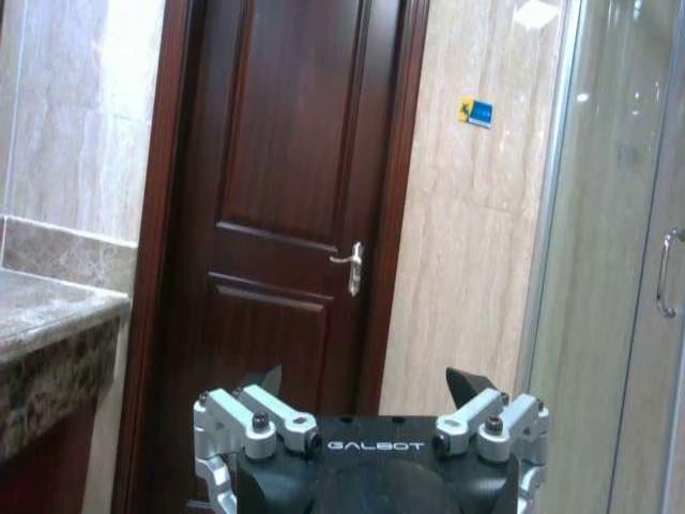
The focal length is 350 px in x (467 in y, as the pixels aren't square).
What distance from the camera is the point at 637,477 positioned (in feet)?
2.714

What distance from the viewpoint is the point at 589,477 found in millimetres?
929

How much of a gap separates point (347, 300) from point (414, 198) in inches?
14.34

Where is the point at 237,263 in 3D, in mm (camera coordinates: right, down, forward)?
(-386, 6, 1233)

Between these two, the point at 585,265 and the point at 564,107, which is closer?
the point at 585,265

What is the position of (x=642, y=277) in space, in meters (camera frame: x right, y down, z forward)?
(0.746, 0.031, 0.872)

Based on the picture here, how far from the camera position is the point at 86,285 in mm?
1084

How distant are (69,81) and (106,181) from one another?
25.7 cm

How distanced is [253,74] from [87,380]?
86.4 cm

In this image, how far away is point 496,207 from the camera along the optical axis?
1.235m

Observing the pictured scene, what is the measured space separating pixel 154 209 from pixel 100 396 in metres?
0.465

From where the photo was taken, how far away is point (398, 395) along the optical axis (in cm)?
121.5

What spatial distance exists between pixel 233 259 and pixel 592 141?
123.0cm

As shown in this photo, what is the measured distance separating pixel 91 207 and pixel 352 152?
866mm

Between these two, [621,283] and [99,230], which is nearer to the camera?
[621,283]

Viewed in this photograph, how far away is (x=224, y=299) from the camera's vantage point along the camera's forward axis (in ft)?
4.052

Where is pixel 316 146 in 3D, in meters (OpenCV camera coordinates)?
(-0.108, -0.310, 1.251)

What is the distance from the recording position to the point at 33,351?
70.1 cm

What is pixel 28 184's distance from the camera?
1080 millimetres

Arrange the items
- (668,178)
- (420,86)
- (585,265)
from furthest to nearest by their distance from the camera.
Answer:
(420,86)
(585,265)
(668,178)

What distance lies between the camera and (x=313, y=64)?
1.241 metres

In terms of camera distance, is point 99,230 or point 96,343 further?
point 99,230

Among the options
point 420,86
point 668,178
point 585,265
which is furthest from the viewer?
point 420,86
